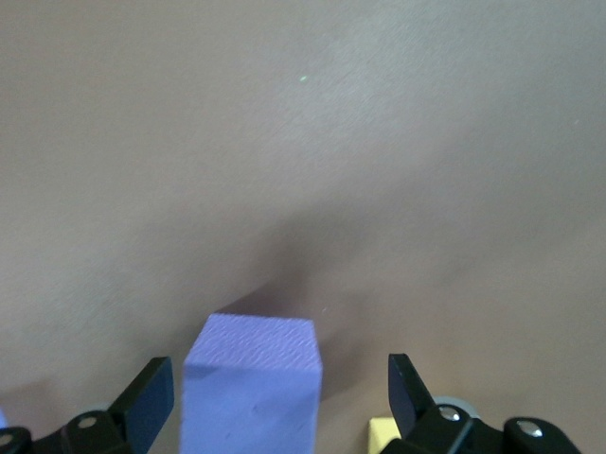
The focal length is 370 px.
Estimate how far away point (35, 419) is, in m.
0.217
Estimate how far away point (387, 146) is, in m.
0.205
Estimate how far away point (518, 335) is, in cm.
22.5
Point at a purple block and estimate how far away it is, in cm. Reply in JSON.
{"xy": [253, 368], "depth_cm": 16.3}
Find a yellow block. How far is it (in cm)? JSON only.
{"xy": [383, 430], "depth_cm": 22.1}
